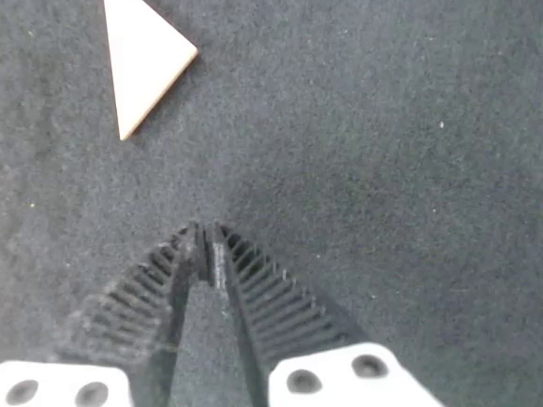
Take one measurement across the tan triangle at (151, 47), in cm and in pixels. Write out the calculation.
Real size ≈ 2.3 cm
Opposite edges: (110, 52), (190, 43)
Size in the image = √((190 - 110)² + (52 - 43)²) = 81 px
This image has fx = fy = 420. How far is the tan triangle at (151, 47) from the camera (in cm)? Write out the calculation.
Distance from the camera = focal length · real size / size in the image = 420 · 2.3 / 81 = 11.9 cm
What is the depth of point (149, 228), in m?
0.137
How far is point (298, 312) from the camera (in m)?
0.092
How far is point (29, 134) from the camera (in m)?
0.131
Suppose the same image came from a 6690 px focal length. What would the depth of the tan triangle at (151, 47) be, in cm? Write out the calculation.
Distance from the camera = focal length · real size / size in the image = 6690 · 2.3 / 81 = 190.0 cm
